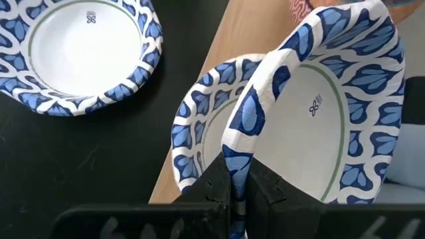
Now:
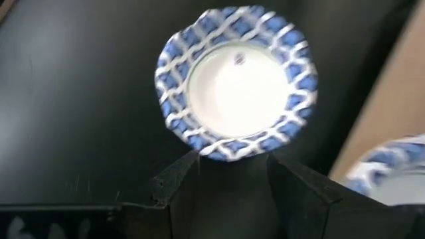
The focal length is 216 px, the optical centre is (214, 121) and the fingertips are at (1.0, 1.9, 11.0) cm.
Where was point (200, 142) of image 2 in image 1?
[36, 99]
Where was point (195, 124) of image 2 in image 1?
[37, 86]
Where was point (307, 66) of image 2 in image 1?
[150, 13]
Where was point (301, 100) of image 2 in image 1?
[147, 47]
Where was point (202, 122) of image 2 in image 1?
[48, 85]
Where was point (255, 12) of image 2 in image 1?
out of view
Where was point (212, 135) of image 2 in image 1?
[59, 95]
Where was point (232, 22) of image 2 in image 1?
out of view
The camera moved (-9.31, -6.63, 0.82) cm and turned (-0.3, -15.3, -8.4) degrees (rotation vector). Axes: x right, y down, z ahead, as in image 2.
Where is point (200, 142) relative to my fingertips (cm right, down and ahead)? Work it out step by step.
Same point in image 1: (36, 99)
Lens distortion: small
Without the rotation = (36, 99) rotated by (0.3, 15.3, 8.4) degrees = (121, 83)
Disparity in x = 121 - 200 = -79 px
Pixels from centre = 121 - 214 = -93 px
Depth = (focal length * move right - pixels from centre * move ahead) / disparity = (216 * (-9.31) - (-93) * 0.82) / (-79) = (-2010.96 - (-76.26)) / (-79) = -1934.7 / (-79) = 24.5 cm
Right of the camera = (x - centre x) * depth / focal length = (200 - 214) * 24.5 / 216 = -1.6 cm
Down from the camera = (y - centre y) * depth / focal length = (142 - 121) * 24.5 / 216 = 2.4 cm
Offset = (right, down, depth) - fingertips = (-1.6, 2.4, 24.5) - (1.0, 1.9, 11.0) = (-2.6, 0.5, 13.5) cm
Would closing now pinch that exact spot? no
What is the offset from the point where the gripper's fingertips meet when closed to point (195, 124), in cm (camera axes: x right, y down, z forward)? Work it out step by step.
Same point in image 1: (37, 86)
Lens distortion: small
Without the rotation = (37, 86) rotated by (0.3, 15.3, 8.4) degrees = (123, 72)
Disparity in x = 123 - 195 = -72 px
Pixels from centre = 123 - 214 = -91 px
Depth = (focal length * move right - pixels from centre * move ahead) / disparity = (216 * (-9.31) - (-91) * 0.82) / (-72) = (-2010.96 - (-74.62)) / (-72) = -1936.34 / (-72) = 26.9 cm
Right of the camera = (x - centre x) * depth / focal length = (195 - 214) * 26.9 / 216 = -2.4 cm
Down from the camera = (y - centre y) * depth / focal length = (124 - 121) * 26.9 / 216 = 0.4 cm
Offset = (right, down, depth) - fingertips = (-2.4, 0.4, 26.9) - (1.0, 1.9, 11.0) = (-3.4, -1.5, 15.9) cm
Would closing now pinch that exact spot? no
